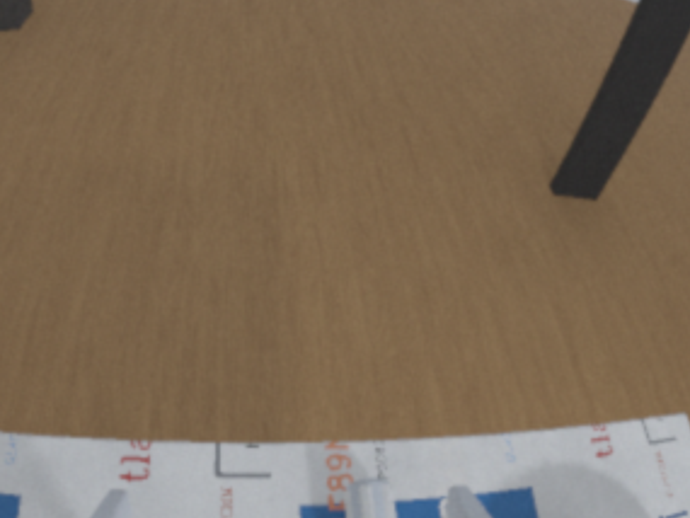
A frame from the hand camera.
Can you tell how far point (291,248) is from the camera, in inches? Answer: 53.6 in or so.
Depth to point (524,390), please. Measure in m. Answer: 1.205 m, roughly.
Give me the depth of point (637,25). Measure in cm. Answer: I'd say 126.4 cm.
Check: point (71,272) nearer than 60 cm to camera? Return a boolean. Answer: false
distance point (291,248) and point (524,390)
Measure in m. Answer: I'd say 0.669 m.
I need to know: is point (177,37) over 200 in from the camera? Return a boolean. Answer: false
